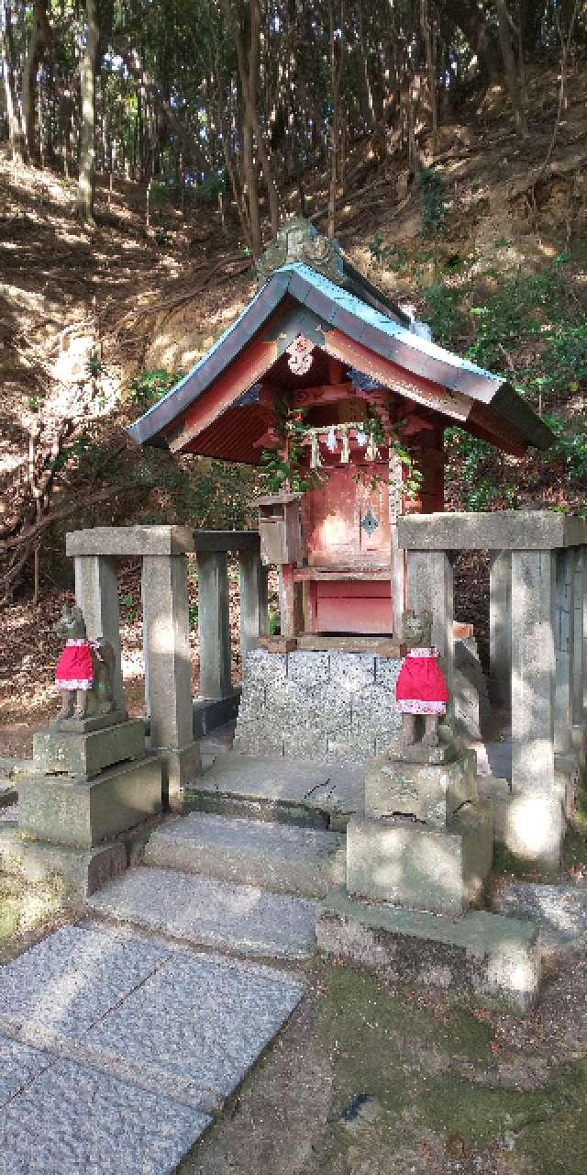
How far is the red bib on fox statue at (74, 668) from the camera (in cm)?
435.5
